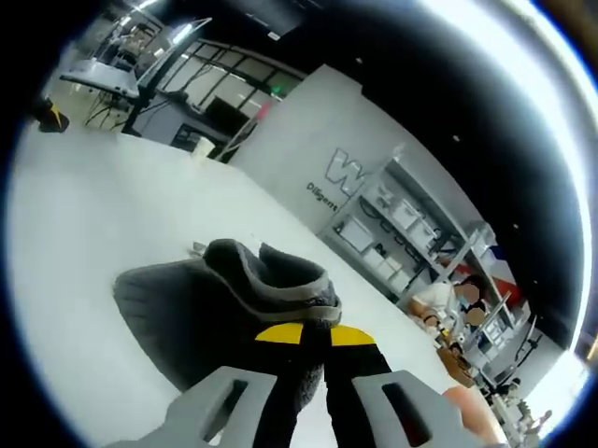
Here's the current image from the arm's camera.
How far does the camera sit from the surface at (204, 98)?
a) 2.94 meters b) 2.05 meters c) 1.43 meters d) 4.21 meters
a)
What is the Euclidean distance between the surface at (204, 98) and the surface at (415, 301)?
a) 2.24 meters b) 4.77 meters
b)
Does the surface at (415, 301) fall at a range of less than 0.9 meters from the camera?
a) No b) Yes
a)
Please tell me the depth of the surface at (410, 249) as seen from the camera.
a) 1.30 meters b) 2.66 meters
b)
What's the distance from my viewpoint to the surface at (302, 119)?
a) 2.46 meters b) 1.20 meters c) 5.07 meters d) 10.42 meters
a)
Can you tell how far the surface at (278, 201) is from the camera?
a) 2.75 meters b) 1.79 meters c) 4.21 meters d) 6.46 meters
a)
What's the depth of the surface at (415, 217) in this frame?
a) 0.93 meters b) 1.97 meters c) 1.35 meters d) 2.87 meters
b)
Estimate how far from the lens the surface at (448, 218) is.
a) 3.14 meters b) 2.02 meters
b)
